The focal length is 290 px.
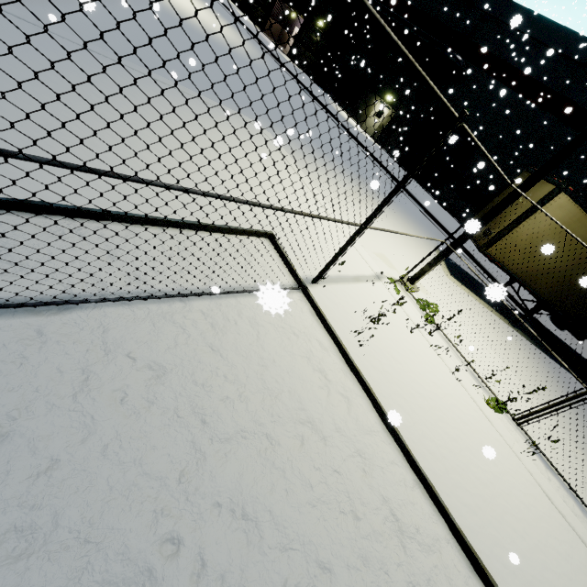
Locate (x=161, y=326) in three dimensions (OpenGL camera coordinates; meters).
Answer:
(-1.37, -0.34, -3.05)

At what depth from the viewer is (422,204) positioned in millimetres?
17094

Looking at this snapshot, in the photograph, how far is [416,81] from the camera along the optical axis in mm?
23391

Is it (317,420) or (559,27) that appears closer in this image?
(317,420)

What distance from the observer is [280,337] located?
389 cm

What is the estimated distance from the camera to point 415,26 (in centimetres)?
2228

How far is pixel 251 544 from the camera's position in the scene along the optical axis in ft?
7.47

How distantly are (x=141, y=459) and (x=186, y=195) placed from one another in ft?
11.8

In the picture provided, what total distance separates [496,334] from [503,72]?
65.8 ft

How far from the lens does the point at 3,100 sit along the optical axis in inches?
144

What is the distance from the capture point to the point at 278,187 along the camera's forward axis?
6750mm

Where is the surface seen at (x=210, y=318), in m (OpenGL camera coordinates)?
(-0.97, -0.30, -3.45)

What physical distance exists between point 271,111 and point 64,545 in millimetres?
13953

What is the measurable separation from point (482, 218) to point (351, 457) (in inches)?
233

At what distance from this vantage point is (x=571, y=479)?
588 cm

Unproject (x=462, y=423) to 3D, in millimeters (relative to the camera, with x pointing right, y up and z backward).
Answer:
(2718, -2085, -4715)

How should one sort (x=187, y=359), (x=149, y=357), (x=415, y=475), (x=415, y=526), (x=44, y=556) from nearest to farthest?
(x=44, y=556)
(x=149, y=357)
(x=187, y=359)
(x=415, y=526)
(x=415, y=475)

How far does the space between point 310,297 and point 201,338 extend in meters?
2.02

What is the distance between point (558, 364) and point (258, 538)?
14.4 metres

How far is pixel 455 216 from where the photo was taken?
22.0 meters

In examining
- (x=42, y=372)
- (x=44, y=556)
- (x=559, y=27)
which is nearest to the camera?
(x=44, y=556)

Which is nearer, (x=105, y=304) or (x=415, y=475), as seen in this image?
(x=105, y=304)

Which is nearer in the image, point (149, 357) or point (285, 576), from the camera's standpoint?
point (285, 576)
